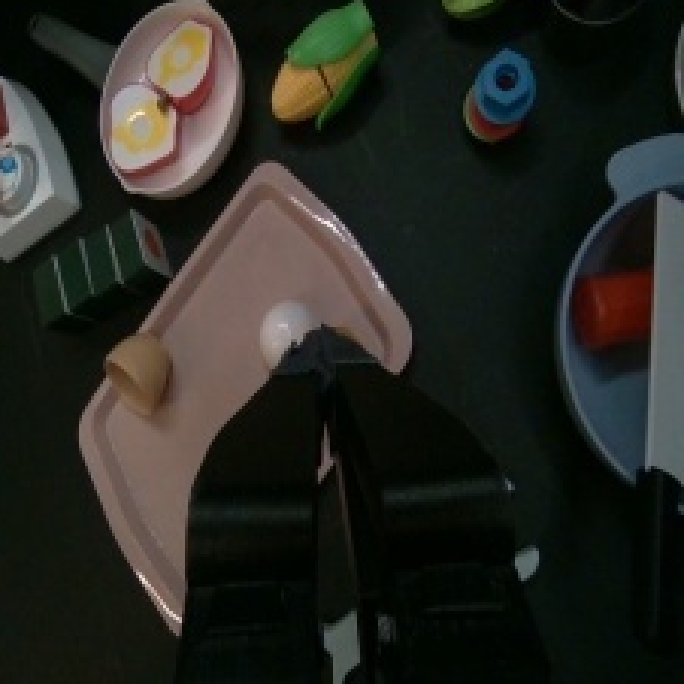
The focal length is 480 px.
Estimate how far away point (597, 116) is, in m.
0.291
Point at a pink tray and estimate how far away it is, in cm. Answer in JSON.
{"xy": [158, 467], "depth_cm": 34.0}
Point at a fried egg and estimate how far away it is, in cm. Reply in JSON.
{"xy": [171, 86], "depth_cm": 35.6}
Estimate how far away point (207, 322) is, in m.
0.347
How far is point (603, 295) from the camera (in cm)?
24.2
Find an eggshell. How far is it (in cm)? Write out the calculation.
Location: (134, 364)
Edges: (120, 395), (165, 350)
Span in pixels = √((165 - 120)² + (395 - 350)²) = 64 px
Actual span ≈ 4.3 cm
Distance = focal length · actual span / span in pixels = 480 · 4.3 / 64 = 32.2 cm
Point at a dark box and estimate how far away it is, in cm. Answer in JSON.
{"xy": [98, 261], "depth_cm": 34.7}
